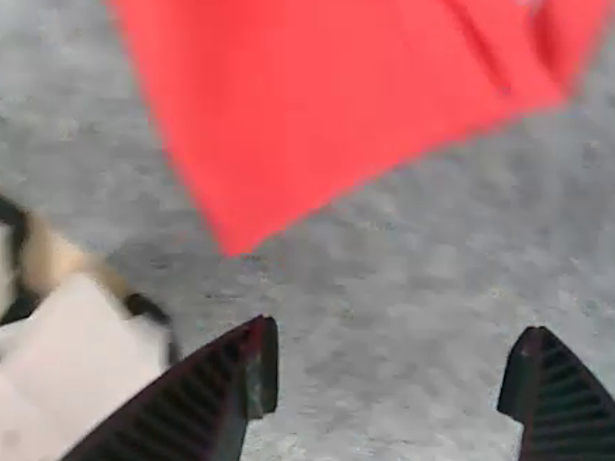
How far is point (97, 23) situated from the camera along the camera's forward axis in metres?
0.163

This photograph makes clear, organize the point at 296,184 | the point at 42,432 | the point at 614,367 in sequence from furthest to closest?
the point at 614,367
the point at 296,184
the point at 42,432

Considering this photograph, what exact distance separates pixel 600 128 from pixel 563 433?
0.330ft

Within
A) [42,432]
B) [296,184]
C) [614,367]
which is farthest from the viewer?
[614,367]

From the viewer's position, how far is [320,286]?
193 mm

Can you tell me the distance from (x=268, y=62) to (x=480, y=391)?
125mm

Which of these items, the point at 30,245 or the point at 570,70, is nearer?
the point at 570,70

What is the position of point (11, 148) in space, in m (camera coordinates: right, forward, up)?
(-0.082, 0.180, 0.023)

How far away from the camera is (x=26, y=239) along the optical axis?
198 mm

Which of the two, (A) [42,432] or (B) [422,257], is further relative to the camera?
(B) [422,257]

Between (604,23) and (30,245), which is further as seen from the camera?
(30,245)

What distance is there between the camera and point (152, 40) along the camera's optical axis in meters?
0.164

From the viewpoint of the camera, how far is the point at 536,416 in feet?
0.321

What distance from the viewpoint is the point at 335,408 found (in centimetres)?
21.5

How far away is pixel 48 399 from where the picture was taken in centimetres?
15.1

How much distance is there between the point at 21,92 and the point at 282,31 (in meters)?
0.072

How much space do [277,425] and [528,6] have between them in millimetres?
153

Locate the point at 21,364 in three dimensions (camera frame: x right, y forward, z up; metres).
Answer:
(-0.067, 0.150, -0.031)

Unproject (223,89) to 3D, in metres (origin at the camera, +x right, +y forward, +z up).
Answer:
(-0.022, 0.168, 0.037)

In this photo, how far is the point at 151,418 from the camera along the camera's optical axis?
0.322ft

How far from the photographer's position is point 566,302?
19.0 centimetres

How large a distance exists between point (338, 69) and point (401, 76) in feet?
0.054

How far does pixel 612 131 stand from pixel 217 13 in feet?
0.352
